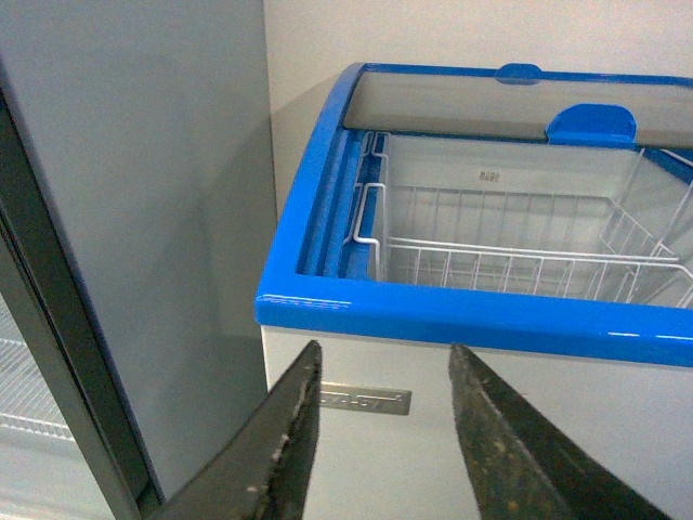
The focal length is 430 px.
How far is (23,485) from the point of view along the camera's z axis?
0.71 metres

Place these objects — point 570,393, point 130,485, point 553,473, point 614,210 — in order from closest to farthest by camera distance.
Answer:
point 553,473
point 570,393
point 130,485
point 614,210

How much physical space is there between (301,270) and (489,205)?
57.8 centimetres

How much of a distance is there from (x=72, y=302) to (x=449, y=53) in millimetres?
660

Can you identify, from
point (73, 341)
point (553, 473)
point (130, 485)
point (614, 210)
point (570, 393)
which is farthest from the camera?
point (614, 210)

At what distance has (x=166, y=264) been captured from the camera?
1.646 ft

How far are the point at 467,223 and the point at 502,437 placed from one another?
0.76 meters

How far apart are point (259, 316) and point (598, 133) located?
0.37m

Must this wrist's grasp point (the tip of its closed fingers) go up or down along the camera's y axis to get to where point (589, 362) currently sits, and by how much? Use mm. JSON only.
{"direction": "down", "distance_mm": 36}

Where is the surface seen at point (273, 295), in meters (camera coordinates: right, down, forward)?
(-0.044, 0.017, 0.260)

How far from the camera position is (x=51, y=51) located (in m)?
0.32

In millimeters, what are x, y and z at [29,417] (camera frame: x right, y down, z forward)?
(-462, 221, 625)

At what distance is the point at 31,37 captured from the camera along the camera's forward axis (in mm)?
303

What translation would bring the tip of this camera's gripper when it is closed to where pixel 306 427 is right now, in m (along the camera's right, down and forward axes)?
(-0.016, 0.008, -0.024)

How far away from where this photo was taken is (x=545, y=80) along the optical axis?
2.102 feet

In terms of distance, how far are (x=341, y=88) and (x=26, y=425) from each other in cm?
63.7

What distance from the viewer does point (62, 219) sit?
34.6cm

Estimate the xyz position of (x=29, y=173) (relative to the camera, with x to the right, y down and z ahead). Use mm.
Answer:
(-232, -68, 313)

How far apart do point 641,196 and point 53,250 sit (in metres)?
0.78

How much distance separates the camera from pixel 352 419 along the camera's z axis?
29.9cm

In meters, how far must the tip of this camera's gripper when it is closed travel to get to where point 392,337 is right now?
0.16

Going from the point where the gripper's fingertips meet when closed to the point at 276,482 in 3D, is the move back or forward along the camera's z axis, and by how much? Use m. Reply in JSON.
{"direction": "back", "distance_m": 0.042}

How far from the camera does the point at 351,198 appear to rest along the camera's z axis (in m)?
0.39

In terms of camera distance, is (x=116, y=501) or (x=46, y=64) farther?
(x=116, y=501)

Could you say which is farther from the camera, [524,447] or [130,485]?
[130,485]

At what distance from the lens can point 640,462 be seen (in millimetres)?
303
